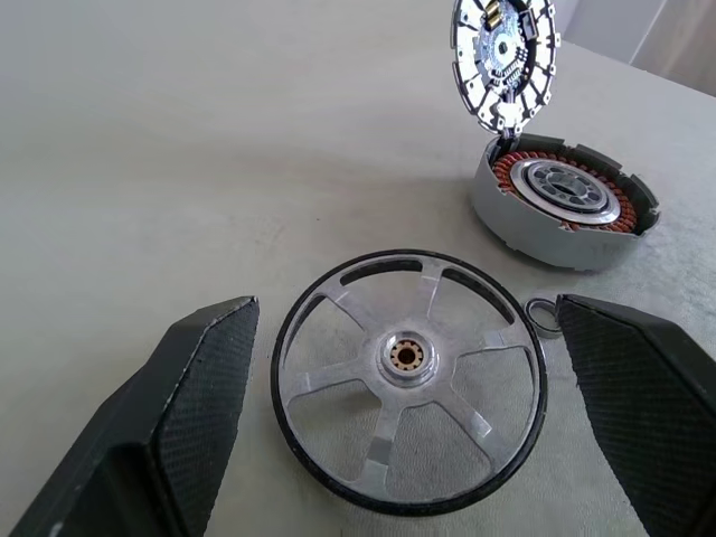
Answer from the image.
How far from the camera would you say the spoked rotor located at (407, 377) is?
Around 111 mm.

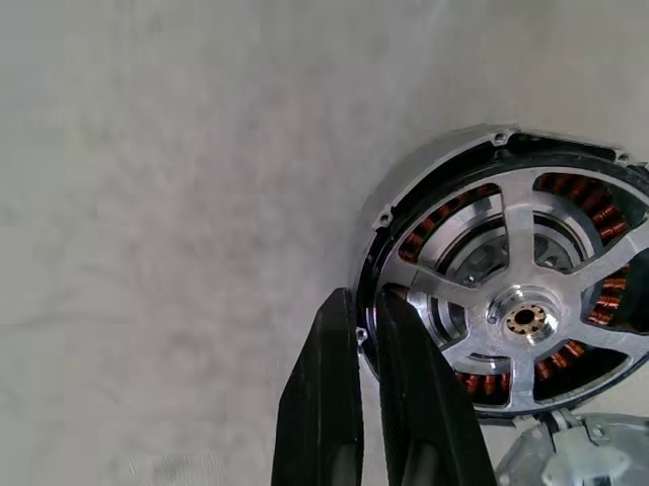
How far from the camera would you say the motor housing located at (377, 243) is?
Around 93 mm.

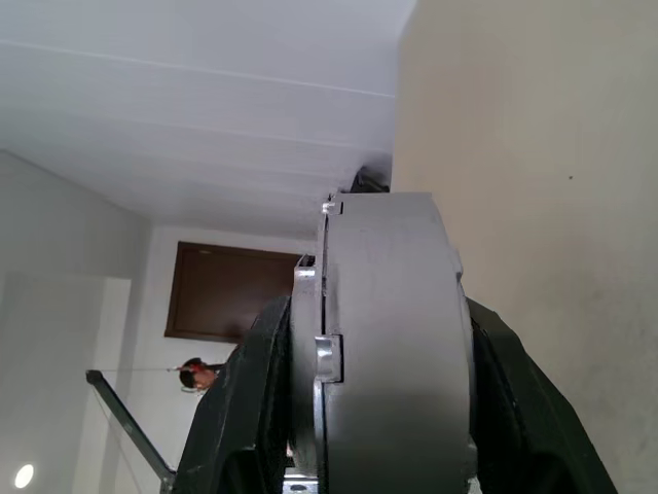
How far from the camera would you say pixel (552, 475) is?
Around 59 mm.

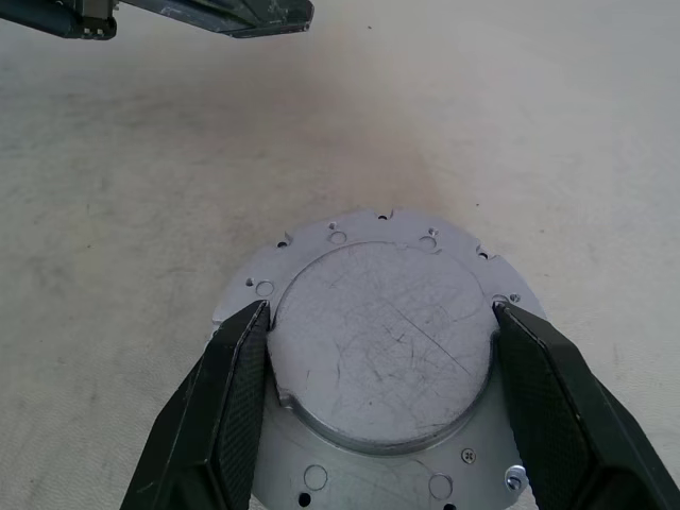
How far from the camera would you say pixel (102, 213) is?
Around 168 mm.

